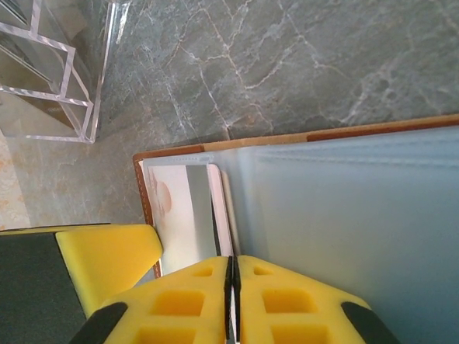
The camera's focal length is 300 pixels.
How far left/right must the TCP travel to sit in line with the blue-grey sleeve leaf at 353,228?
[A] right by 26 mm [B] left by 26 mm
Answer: A
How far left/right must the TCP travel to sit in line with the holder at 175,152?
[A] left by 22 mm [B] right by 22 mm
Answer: A
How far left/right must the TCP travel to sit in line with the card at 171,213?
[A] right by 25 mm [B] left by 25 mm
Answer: B
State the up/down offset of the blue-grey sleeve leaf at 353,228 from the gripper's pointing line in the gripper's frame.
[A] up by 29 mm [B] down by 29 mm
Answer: A
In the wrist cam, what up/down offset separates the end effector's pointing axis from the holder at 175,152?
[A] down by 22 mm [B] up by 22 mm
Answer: B
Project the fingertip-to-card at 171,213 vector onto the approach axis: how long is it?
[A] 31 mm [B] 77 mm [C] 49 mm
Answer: A
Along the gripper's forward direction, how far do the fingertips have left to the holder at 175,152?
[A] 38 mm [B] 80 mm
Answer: A
